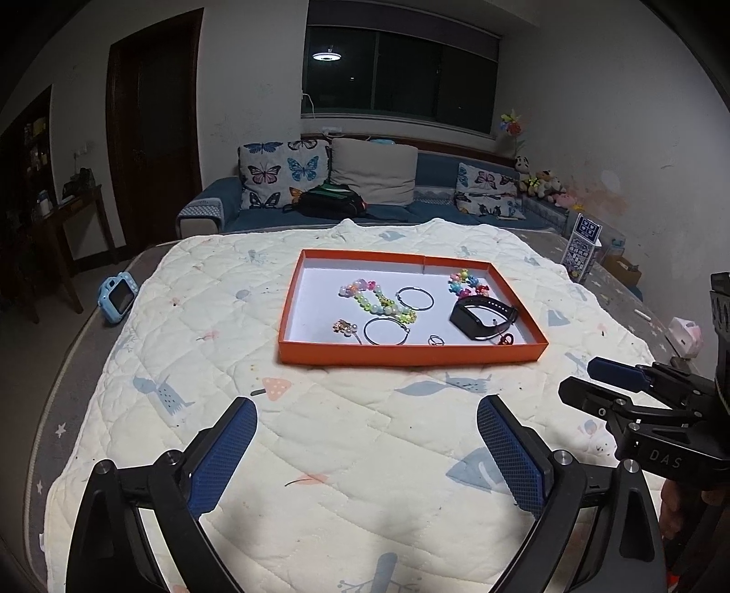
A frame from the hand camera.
Q: Need depth of the spot at 138,384 from the camera. In cm, please.
A: Looks like 22.0 cm.
Q: Of the cream quilt @ 320,434 and the orange tray @ 411,356, which sits deeper in the scene?
A: The orange tray is the farther one.
Q: The black bag @ 331,201 is how far from the camera, in cm?
A: I'd say 147.8 cm.
Q: Report the depth value at the spot at 584,351. In cm, please.
A: It's roughly 30.1 cm from the lens.
Q: Answer this for the image: the spot at 541,354 closer to the camera than the spot at 532,310?
A: Yes.
Q: Give me the direct distance from the black bag @ 331,201 to the gold charm @ 345,325. In cm, please.
A: roughly 134.9 cm
